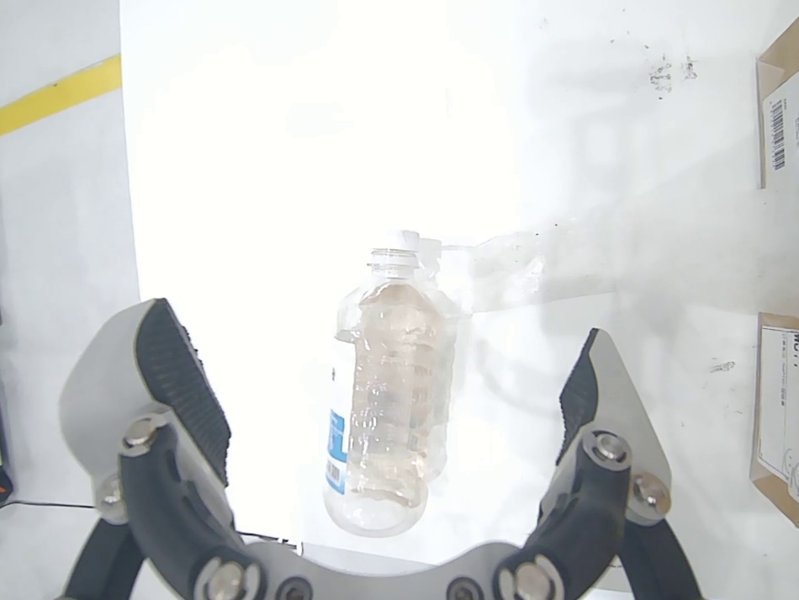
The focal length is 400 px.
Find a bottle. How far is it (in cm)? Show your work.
Position in the image: (388, 326)
Edge pixels: (370, 536), (396, 232)
Apparent size = √((396 - 370)² + (536 - 232)²) = 305 px
Actual size ≈ 19.5 cm
Depth = focal length · actual size / apparent size = 400 · 19.5 / 305 = 25.6 cm
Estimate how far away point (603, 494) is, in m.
0.077
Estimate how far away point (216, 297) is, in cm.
32.5
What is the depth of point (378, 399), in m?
0.240
